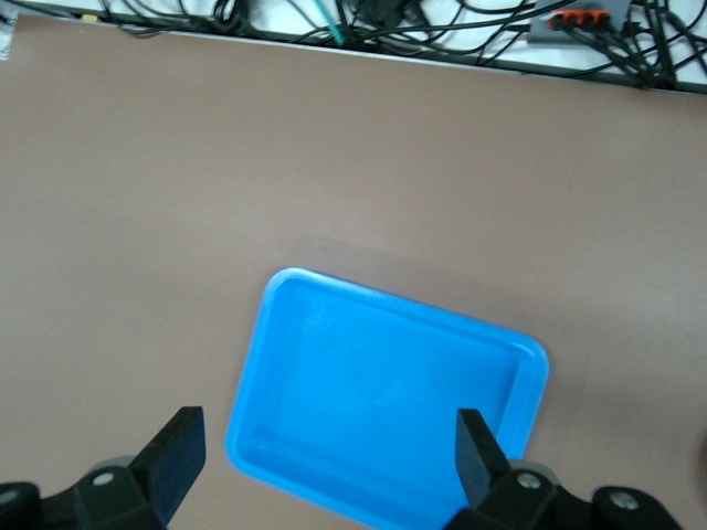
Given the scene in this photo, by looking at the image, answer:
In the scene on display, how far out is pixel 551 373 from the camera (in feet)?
1.585

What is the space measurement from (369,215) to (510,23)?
0.275 m

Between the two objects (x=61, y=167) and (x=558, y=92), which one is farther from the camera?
(x=61, y=167)

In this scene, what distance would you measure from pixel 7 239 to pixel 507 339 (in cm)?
70.8

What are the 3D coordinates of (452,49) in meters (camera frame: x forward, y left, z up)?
(0.508, -0.114, 0.264)

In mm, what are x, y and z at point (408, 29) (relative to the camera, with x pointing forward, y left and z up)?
(507, -61, 287)

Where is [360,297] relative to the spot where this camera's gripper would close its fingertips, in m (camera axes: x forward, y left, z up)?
(0.335, -0.015, 0.030)

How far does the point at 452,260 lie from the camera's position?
50.5 centimetres

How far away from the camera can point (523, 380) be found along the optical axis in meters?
0.474

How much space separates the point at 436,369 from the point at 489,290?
0.111 m

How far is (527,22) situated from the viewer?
0.487m

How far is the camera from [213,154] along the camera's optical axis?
22.25 inches

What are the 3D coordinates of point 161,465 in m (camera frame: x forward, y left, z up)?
(0.118, 0.054, -0.054)

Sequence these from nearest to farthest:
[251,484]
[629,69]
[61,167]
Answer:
[629,69] → [251,484] → [61,167]

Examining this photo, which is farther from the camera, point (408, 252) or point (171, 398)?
point (171, 398)

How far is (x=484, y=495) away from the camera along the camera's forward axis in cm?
11.4

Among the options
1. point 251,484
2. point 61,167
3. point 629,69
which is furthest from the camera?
point 61,167

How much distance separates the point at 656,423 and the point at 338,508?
368mm

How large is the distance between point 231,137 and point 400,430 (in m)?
0.429

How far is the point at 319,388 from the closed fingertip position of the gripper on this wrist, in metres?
0.380

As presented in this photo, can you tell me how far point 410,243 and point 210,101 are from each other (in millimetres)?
328

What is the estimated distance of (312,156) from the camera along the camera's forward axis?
0.539 m

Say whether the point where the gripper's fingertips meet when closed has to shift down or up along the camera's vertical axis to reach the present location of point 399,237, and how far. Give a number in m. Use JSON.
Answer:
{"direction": "up", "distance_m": 0.101}

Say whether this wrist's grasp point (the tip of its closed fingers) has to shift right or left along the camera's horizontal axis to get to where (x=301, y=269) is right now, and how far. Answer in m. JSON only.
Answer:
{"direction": "left", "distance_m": 0.057}

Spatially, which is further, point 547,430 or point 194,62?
point 194,62

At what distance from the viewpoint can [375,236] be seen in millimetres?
523

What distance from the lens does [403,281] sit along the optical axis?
0.516m
